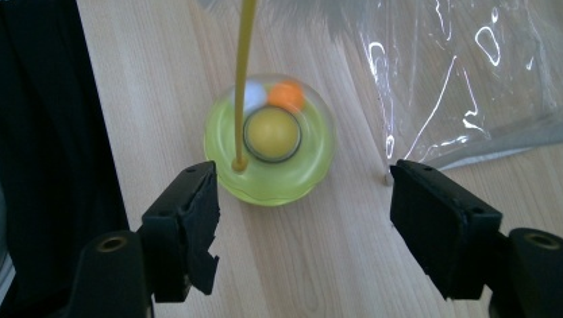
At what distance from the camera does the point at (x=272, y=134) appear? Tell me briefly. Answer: 18.0 cm or so.
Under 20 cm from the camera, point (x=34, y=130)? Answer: No.
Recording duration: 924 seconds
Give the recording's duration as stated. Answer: 924 seconds
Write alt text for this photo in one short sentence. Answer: A round green object with a thin yellow stick sits between dark gripper fingers on a wood-grain surface.
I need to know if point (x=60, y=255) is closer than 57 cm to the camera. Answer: Yes.
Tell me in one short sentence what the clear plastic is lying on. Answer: The clear plastic is lying on a light wood-grain surface.
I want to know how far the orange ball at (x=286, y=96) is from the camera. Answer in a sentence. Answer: That's 19.0 cm.
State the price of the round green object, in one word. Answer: Unknown
